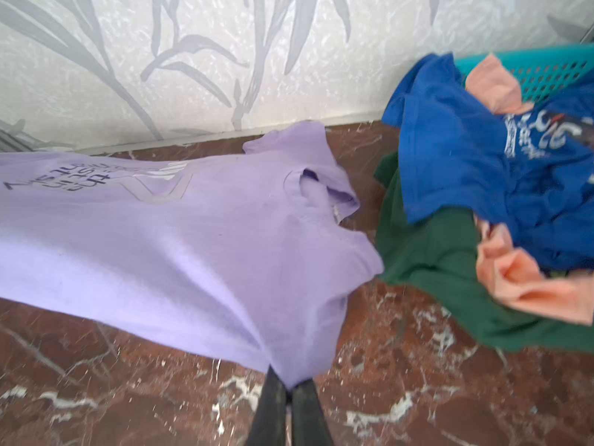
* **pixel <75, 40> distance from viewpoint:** 41.2 cm
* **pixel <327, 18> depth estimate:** 39.1 cm
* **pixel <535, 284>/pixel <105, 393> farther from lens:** Pixel <105, 393>
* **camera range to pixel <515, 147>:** 37.3 cm
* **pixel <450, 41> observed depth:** 41.9 cm
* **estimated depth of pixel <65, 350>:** 40.9 cm
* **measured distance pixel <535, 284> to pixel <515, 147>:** 22.6 cm
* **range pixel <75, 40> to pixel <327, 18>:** 42.4 cm
